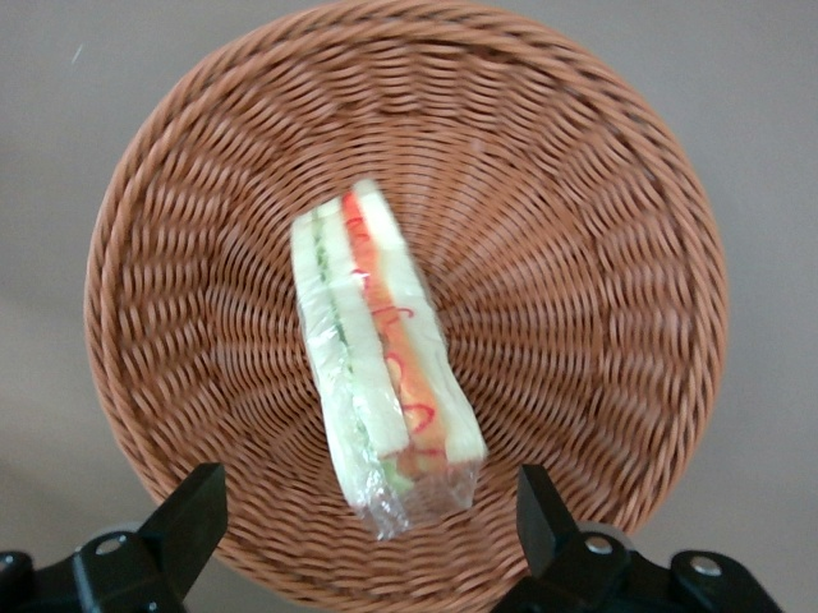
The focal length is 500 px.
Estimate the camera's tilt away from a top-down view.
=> 11 degrees
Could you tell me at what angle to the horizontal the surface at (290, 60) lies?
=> 68 degrees
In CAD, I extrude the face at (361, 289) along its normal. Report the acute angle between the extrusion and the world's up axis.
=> 46 degrees
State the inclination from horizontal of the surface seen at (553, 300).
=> 2 degrees
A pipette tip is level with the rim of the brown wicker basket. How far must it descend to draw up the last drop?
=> 0.05 m
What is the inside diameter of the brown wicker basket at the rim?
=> 0.28 m
